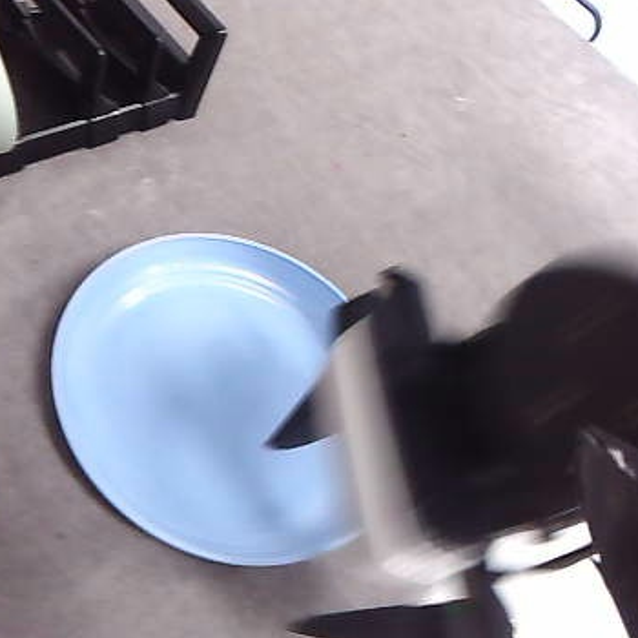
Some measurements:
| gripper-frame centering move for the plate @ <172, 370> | Left 6.5 centimetres, down 15.0 centimetres |
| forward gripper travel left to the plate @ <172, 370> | 30.7 centimetres |
